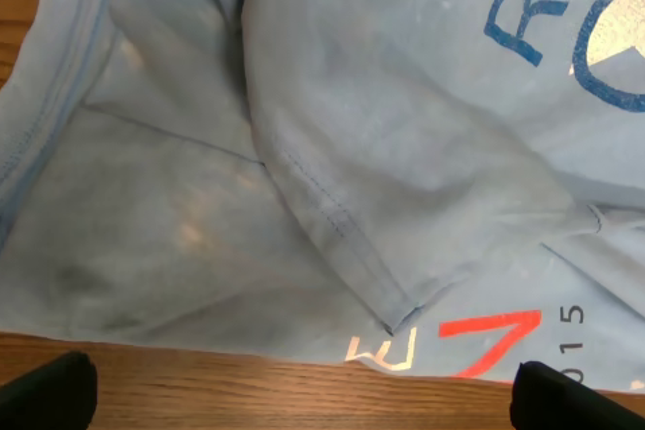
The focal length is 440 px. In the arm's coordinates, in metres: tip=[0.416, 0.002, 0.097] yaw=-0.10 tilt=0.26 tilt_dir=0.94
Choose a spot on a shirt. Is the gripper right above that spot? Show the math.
Shirt: pixel (280, 181)
Going straight down, the gripper lands at: (273, 243)
Offset right in the picture ≈ 0.003 m
Offset up in the picture ≈ 0.028 m
Picture right, in the arm's axes = (cos(yaw), sin(yaw)) = (cos(-0.10), sin(-0.10)) = (0.995, -0.100)
Picture up, in the arm's axes = (-sin(yaw), cos(yaw)) = (0.100, 0.995)
Move = offset right · picture right + offset up · picture up = 0.003 · (0.995, -0.100) + 0.028 · (0.100, 0.995) = (0.006, 0.028) m
Target = tip + move = (0.416, 0.002) + (0.006, 0.028) = (0.422, 0.030) m
Length of the move = √(0.006² + 0.028²) = 0.029 m
Lined up (within 0.02 m)? 0.029 ≥ 0.02, so no
